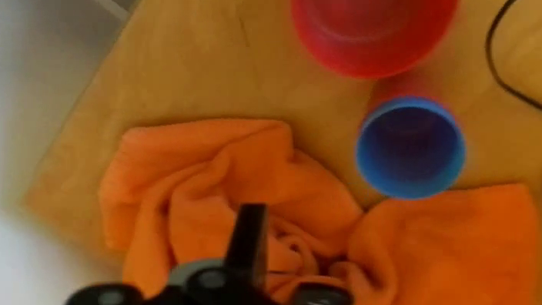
What's the distance from my viewpoint to the spot at pixel (461, 79)? 459 mm
Find the distance between the spot at pixel (229, 59) and the spot at pixel (278, 102). 55 mm
So how far away from us is the spot at pixel (229, 59) in this picture? 486 mm
How far do you reckon the spot at pixel (329, 218) is from the spot at pixel (139, 21)? 237 mm
